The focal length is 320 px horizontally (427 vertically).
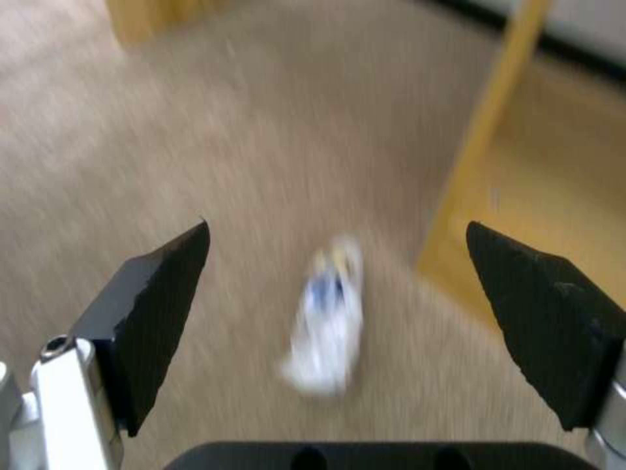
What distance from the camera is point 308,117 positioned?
1.811 ft

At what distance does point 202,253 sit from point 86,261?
0.357 m

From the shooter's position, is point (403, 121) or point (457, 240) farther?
point (403, 121)

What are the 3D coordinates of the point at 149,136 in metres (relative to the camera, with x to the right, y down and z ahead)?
(-0.263, -0.118, 0.504)

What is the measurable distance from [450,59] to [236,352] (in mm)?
624

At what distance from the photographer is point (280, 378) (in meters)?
0.339

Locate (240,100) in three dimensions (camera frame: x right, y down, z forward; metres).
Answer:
(-0.129, -0.179, 0.563)

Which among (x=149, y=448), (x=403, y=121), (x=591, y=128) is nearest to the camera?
(x=149, y=448)

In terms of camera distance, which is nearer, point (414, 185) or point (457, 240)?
point (457, 240)

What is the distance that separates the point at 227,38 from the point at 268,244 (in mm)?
428

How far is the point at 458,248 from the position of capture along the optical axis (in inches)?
14.52

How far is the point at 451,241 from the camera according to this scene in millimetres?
372

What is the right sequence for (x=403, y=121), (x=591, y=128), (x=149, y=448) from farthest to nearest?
(x=403, y=121) > (x=591, y=128) > (x=149, y=448)

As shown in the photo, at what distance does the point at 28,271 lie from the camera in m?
0.373

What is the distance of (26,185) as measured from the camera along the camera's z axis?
440 mm

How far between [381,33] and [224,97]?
375 mm

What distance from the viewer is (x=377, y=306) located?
0.383 meters

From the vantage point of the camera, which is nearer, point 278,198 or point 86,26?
point 278,198

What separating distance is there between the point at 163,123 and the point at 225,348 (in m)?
0.327

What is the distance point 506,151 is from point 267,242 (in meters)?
0.313

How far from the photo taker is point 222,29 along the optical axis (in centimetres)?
68.9

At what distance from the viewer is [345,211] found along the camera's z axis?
1.480 ft

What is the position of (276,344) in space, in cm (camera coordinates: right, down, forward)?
(-4.1, 9.2, 35.5)
